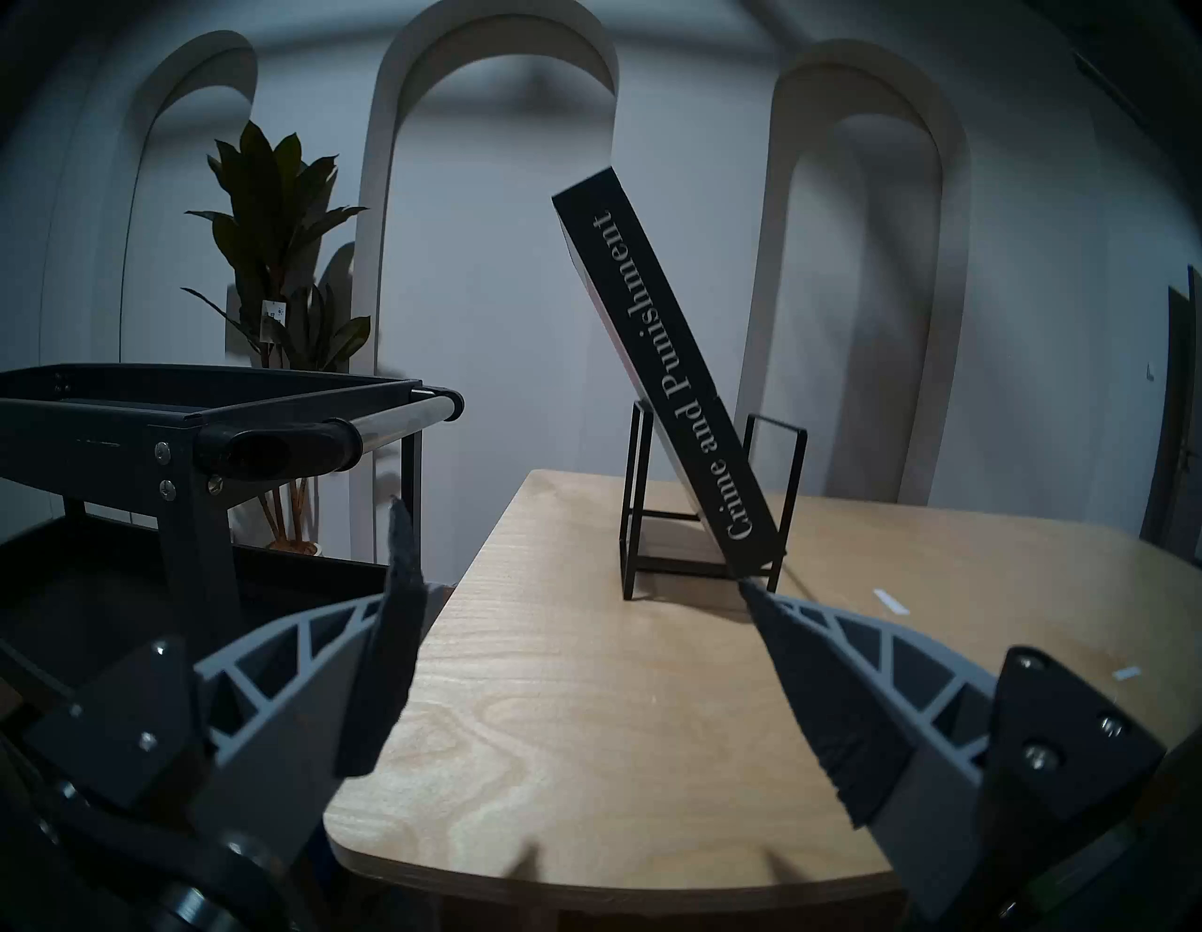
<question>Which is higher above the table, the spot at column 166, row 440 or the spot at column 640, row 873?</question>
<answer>The spot at column 166, row 440</answer>
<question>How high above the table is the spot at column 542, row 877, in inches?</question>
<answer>0.0 inches</answer>
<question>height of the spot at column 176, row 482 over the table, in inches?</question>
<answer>3.8 inches</answer>
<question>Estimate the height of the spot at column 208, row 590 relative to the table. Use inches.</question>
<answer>1.5 inches</answer>
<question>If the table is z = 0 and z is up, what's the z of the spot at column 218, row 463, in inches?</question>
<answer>4.2 inches</answer>
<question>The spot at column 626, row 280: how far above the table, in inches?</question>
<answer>8.6 inches</answer>
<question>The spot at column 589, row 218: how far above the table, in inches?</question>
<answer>9.9 inches</answer>
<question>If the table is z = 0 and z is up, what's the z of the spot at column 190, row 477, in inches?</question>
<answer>3.9 inches</answer>
